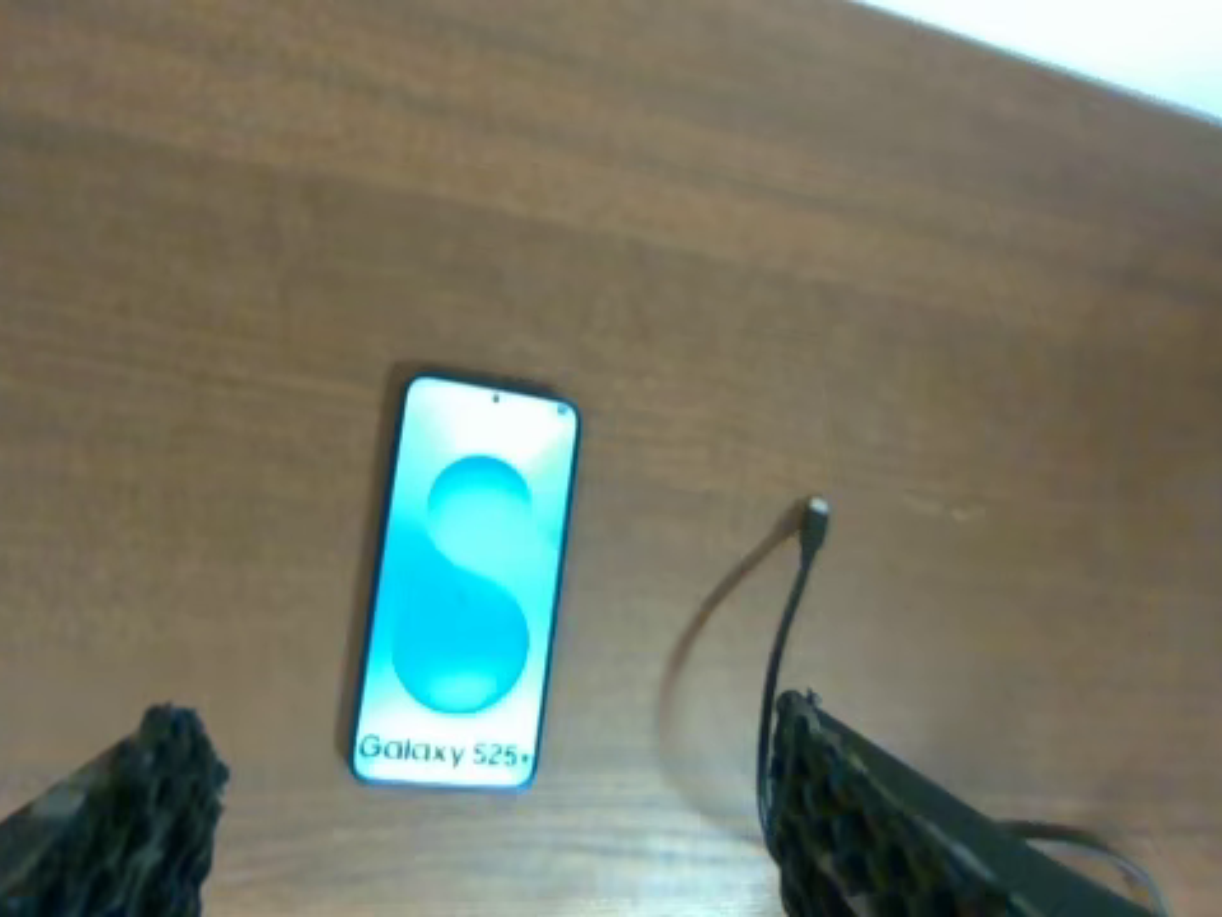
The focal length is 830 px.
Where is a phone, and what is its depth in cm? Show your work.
Location: (487, 441)
Endpoints: (439, 785), (493, 387)
Span in the image = √((493 - 439)² + (785 - 387)²) = 402 px
Real span ≈ 15.8 cm
Depth = focal length · real span / span in the image = 830 · 15.8 / 402 = 32.6 cm
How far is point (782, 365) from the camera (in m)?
0.390
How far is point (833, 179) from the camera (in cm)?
40.6
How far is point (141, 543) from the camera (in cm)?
30.1
